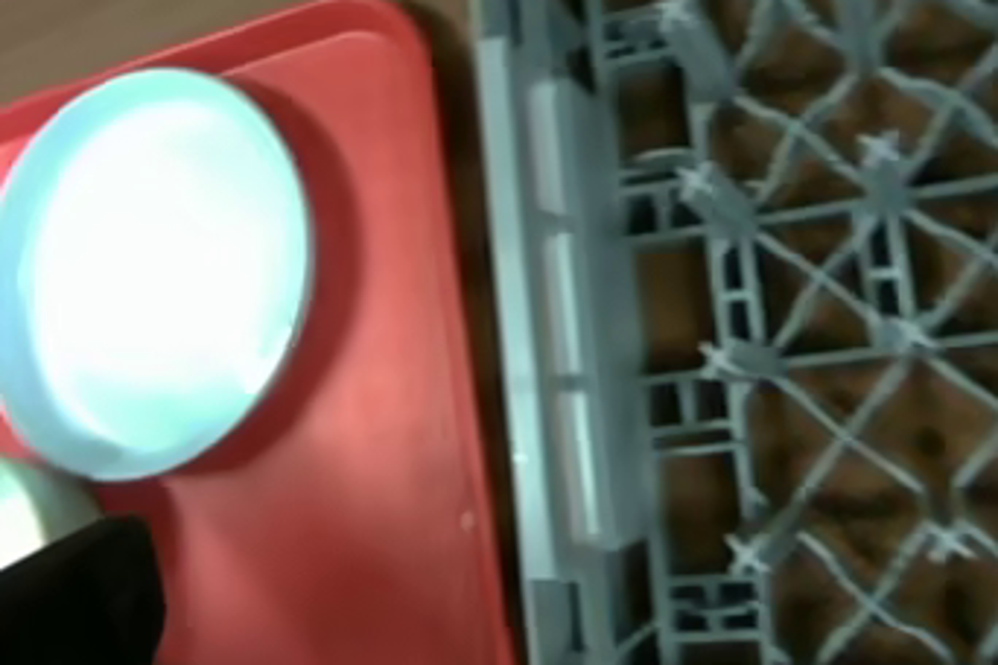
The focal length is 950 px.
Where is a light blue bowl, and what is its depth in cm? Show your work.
Pixel: (147, 237)
Opposite edges: (49, 461), (235, 91)
Size in the image = √((235 - 49)² + (461 - 91)²) = 414 px
True size ≈ 18.7 cm
Distance = focal length · true size / size in the image = 950 · 18.7 / 414 = 42.9 cm
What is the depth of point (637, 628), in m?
0.320
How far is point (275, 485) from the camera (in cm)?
40.1
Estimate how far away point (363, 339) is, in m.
0.399
